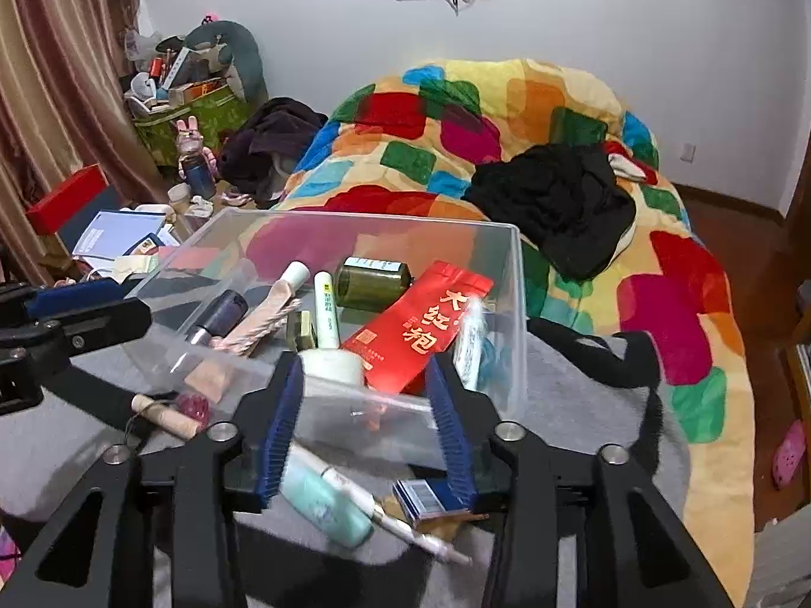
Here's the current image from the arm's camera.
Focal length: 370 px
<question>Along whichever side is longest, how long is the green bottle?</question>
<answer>5.7 centimetres.</answer>
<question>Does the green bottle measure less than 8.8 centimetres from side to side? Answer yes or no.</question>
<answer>Yes.</answer>
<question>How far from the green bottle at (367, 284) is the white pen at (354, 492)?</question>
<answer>That's roughly 15.0 centimetres.</answer>
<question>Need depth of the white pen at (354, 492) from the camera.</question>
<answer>Around 16.7 centimetres.</answer>
